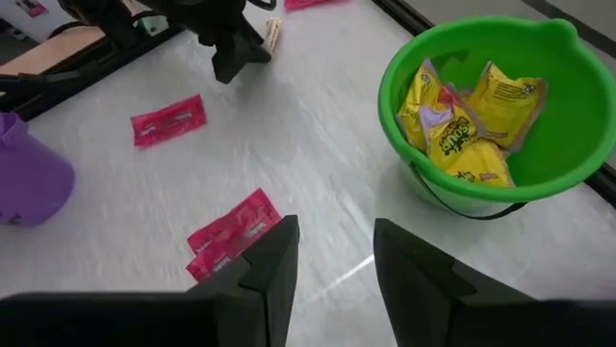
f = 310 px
A hand reaching in from which edge of the photo is more likely to knock the green bucket near (535,48), left or right? Answer: Right.
Is the part of the green bucket near (535,48) lost if only the right half of the frame is kept? Answer: No.
To push the slightly motion-smeared red packet near (218,241) away from the gripper, which side of it should your hand go on, left or right, as seen from the camera? Answer: Right.
